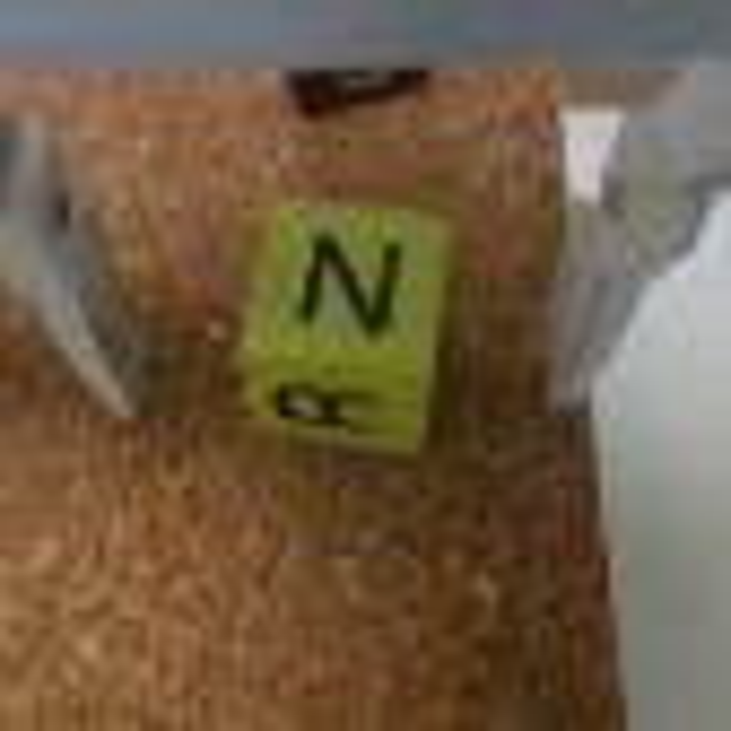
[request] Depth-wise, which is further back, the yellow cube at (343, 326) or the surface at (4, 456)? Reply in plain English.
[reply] The surface at (4, 456), it's more distant.
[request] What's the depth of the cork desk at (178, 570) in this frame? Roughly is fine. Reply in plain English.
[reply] The depth is 16 centimeters.
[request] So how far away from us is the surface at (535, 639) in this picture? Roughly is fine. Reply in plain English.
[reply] Its depth is about 16 centimeters.
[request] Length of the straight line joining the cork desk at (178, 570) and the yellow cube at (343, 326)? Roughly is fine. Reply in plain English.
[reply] Roughly 5 centimeters.
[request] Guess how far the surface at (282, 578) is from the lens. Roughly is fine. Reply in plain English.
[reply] Depth: 16 centimeters.
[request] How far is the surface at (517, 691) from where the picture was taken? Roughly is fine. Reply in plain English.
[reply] Close to 15 centimeters.
